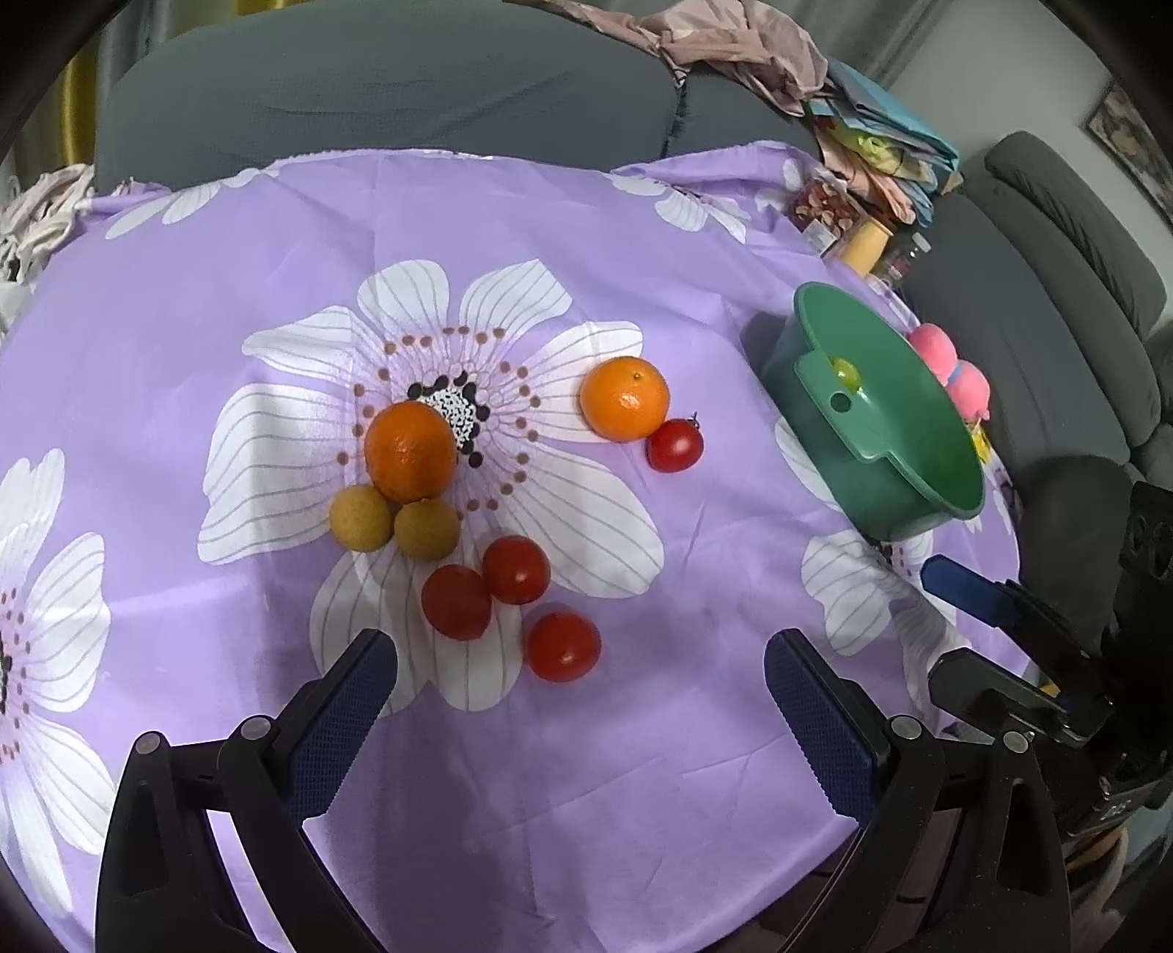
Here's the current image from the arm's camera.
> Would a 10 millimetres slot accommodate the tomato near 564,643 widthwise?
No
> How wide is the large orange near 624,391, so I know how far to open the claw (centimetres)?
I'd estimate 4.5 centimetres.
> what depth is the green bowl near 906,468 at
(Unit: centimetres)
Looks like 19.7 centimetres.
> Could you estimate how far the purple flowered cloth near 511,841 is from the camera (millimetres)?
130 millimetres from the camera.
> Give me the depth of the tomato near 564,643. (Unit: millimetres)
Looks like 165 millimetres.
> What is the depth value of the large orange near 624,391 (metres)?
The large orange near 624,391 sits about 0.219 metres away.
